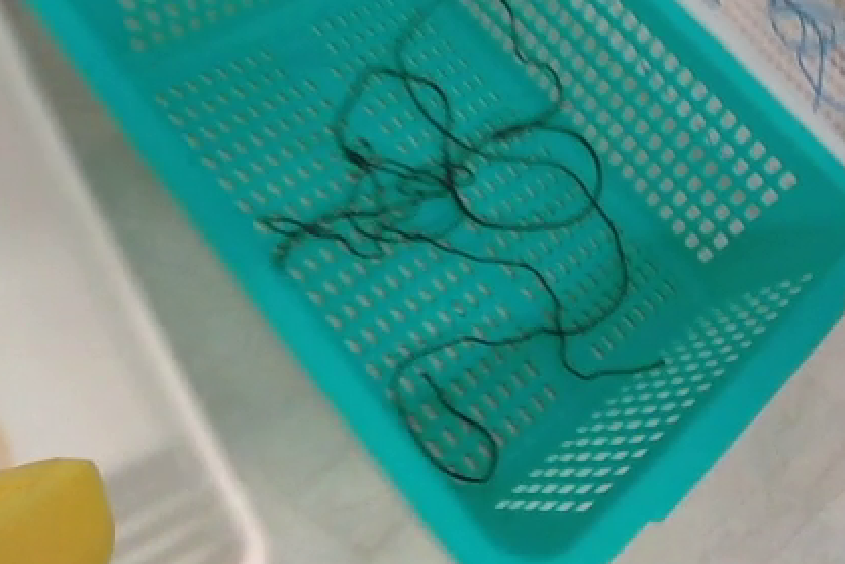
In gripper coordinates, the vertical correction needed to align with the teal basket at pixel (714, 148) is 86mm down.
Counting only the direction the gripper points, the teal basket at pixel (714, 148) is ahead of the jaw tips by 318mm.
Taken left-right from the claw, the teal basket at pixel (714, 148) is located 112mm right.
